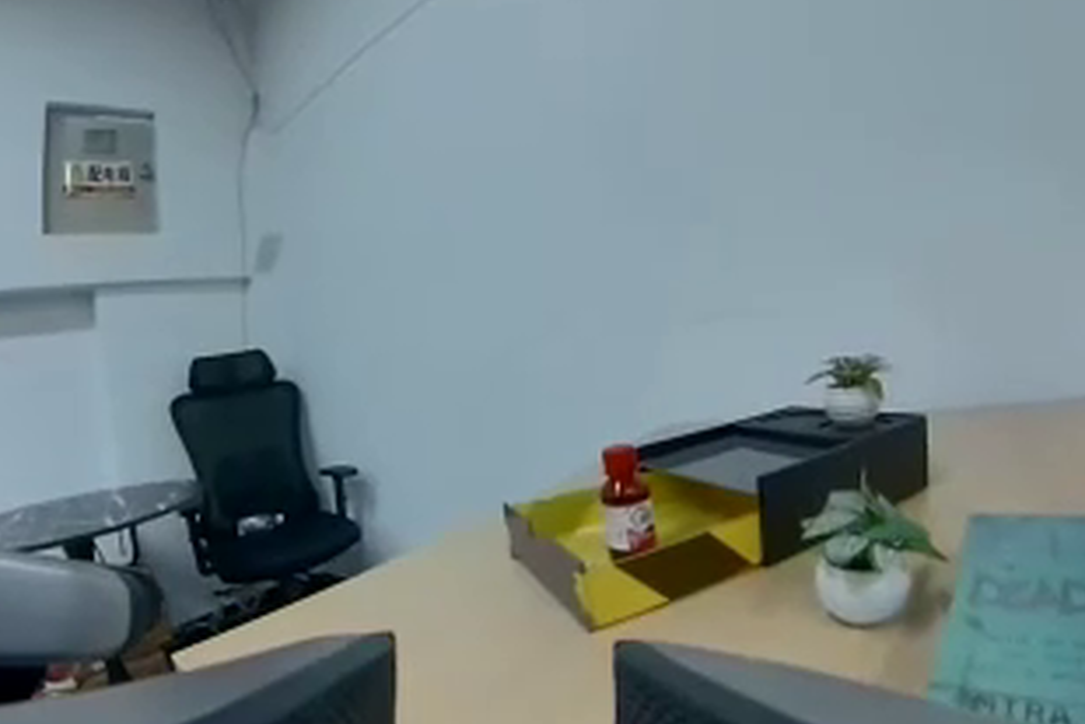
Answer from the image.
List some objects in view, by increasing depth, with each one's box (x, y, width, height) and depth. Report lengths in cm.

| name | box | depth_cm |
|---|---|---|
| small potted plant | [802, 483, 143, 143] | 28.1 |
| yellow and black box | [504, 472, 259, 158] | 39.5 |
| red bottle | [598, 444, 60, 116] | 45.4 |
| small potted plant | [808, 353, 81, 74] | 50.8 |
| metal electrical panel | [42, 105, 116, 129] | 178.5 |
| black office chair | [172, 350, 188, 252] | 196.8 |

